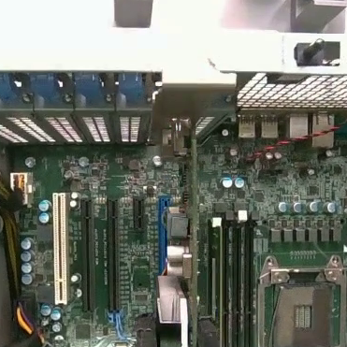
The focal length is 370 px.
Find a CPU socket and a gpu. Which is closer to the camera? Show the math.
CPU socket: pixel (301, 312), depth ~ 30.9 cm
Gpu: pixel (174, 312), depth ~ 13.9 cm
Compare the depths: 13.9 < 30.9
Closer to the camera: gpu
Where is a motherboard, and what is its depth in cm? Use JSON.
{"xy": [125, 176], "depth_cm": 29.6}
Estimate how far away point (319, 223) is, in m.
0.306
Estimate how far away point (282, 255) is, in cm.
30.6
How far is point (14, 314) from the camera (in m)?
0.283
